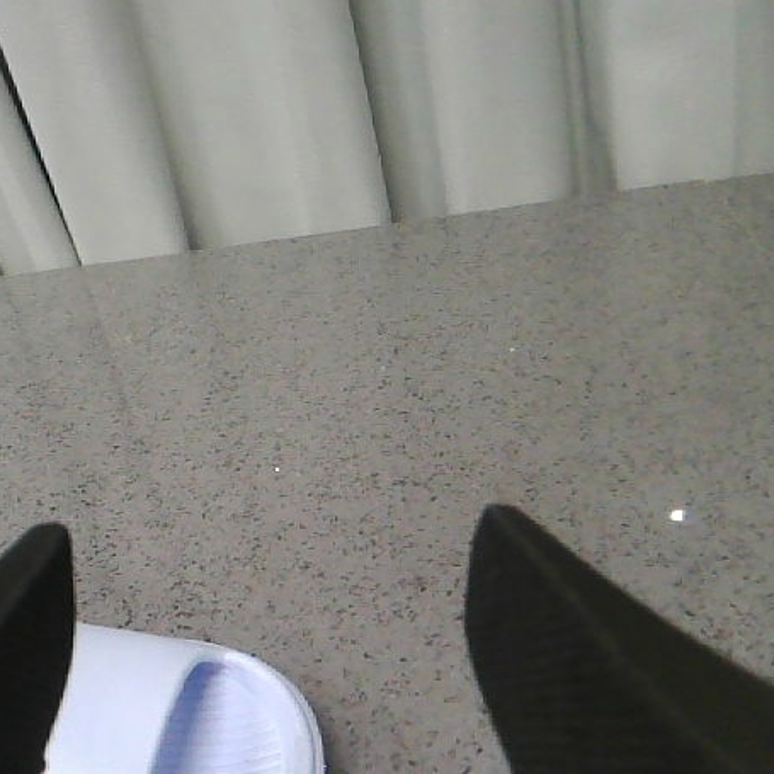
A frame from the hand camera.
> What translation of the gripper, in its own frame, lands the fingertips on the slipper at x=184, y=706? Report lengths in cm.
Left: 2.9 cm; down: 14.3 cm; forward: 12.5 cm.
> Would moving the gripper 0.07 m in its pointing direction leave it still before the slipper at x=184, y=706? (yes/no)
Yes.
